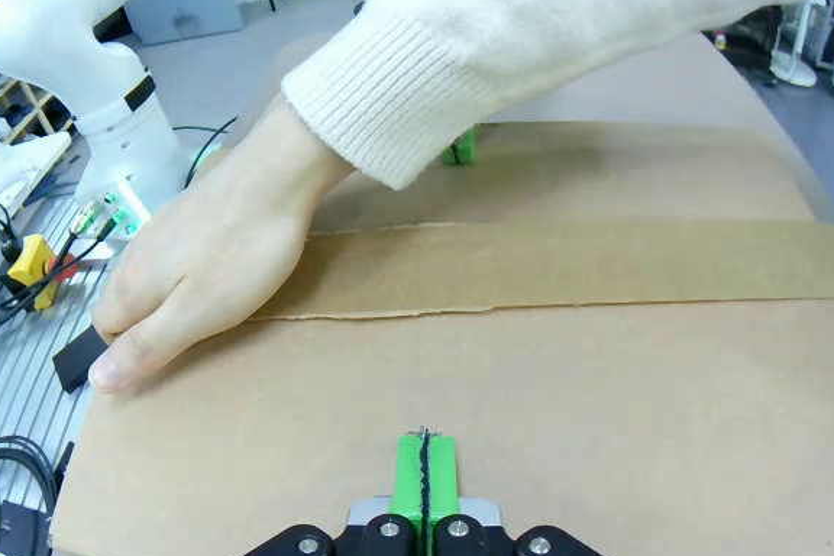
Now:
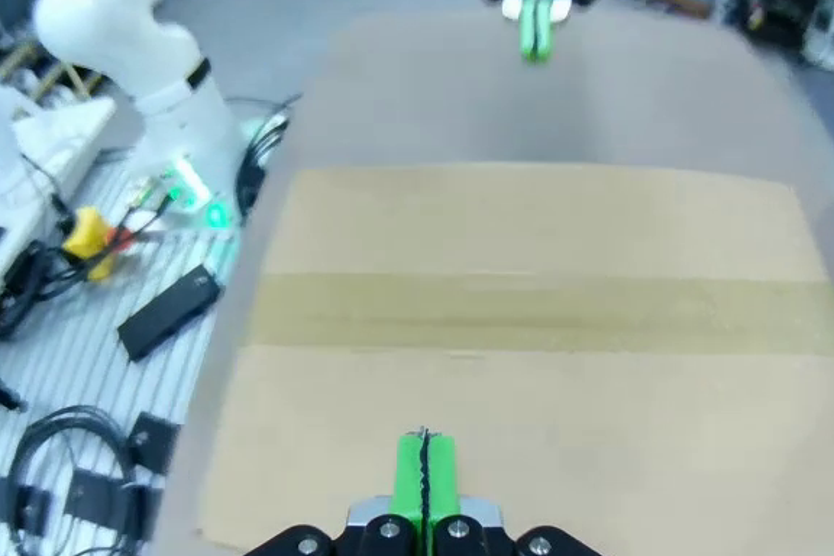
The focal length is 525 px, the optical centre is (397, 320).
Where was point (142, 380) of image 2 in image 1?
[73, 410]
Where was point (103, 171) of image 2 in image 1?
[55, 204]
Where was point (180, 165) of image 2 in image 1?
[122, 188]
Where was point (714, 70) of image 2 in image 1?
[673, 64]
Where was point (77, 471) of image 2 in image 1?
[6, 504]
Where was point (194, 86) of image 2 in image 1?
[137, 105]
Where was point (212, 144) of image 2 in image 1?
[154, 166]
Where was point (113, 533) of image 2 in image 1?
out of view
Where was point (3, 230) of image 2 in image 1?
out of view
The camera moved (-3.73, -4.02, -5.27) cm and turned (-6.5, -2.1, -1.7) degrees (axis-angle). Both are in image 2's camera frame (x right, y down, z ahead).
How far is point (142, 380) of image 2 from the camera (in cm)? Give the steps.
Same point in image 1: (73, 410)
Lens distortion: too large to triangulate
Depth ≈ 58.3 cm
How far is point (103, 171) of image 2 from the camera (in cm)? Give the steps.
Same point in image 1: (55, 204)
Lens distortion: too large to triangulate
Depth ≈ 82.9 cm
